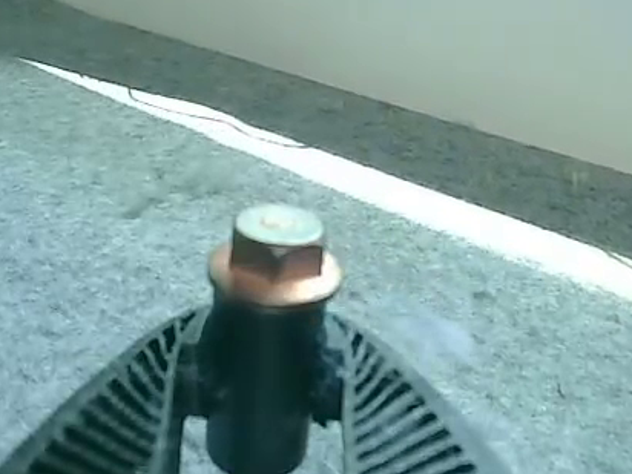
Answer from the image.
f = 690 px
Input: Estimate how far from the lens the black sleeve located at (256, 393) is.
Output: 11 cm
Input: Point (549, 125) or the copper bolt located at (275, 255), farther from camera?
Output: point (549, 125)
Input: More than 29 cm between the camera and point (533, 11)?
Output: yes
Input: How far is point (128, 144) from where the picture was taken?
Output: 45 cm
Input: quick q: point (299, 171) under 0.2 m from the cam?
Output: no
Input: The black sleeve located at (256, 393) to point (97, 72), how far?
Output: 49 cm
